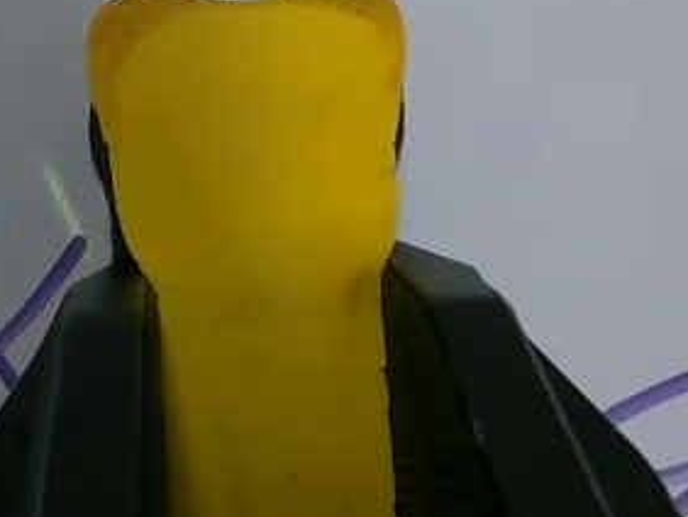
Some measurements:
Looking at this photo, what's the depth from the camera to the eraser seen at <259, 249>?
89 millimetres
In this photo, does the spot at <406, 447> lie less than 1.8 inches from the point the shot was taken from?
no
